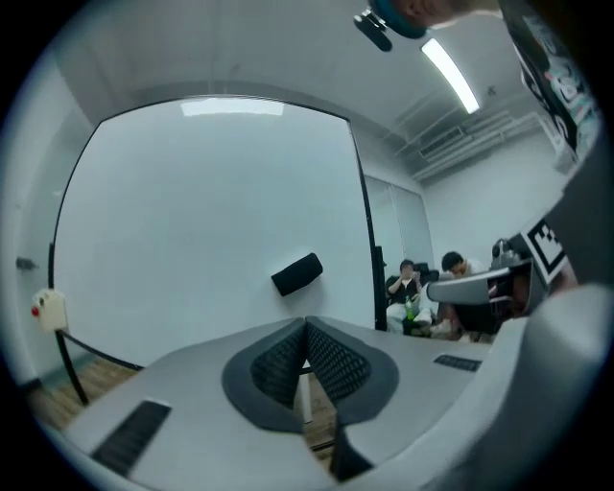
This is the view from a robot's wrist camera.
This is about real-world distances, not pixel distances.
Pixel x=427, y=228 is how far from pixel x=379, y=178? Answer in a sentence.
=> distance from pixel x=379, y=178 to pixel x=427, y=228 is roughly 1.54 metres
depth from camera for pixel x=389, y=119
Answer in a sentence.
=> The z-distance from the camera to pixel x=389, y=119 is 1.81 metres.
Less than 5.1 metres between the lens and pixel x=379, y=178?
=> yes
Please estimate how far pixel x=389, y=119 lies from pixel x=318, y=193. Answer in a sentence.
=> The vector from pixel x=389, y=119 to pixel x=318, y=193 has a length of 2.84 metres.
From pixel x=317, y=111, how far is pixel x=422, y=162? Answer in a sentence.
=> The estimated distance from pixel x=422, y=162 to pixel x=317, y=111 is 3.21 metres.
Which of pixel x=317, y=111 or pixel x=318, y=193 is the shorter distance from the camera? Answer in a sentence.
=> Comparing how far pixel x=317, y=111 and pixel x=318, y=193 are from the camera, the nearer is pixel x=318, y=193.
